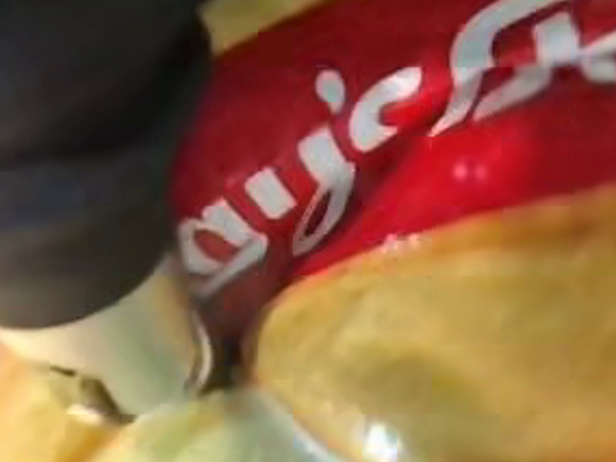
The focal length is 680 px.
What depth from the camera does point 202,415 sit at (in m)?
0.091

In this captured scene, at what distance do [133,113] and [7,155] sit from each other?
13 mm

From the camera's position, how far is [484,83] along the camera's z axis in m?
0.096

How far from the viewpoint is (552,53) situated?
0.095m

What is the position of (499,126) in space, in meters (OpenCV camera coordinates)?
(0.025, -0.014, 0.094)

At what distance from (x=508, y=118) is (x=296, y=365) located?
0.142 feet

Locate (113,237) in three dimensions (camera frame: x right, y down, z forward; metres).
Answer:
(-0.022, 0.001, 0.077)

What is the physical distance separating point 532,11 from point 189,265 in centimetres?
5.5

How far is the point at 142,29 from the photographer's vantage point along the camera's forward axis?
6.1 cm

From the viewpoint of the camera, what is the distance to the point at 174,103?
73mm

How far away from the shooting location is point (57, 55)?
56mm

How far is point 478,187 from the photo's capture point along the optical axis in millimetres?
93

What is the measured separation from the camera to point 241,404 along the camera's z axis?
0.090 m

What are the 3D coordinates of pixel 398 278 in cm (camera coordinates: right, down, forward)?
(1.2, 0.6, 9.2)

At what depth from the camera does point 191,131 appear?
0.082 metres

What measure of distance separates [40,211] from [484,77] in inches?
2.38
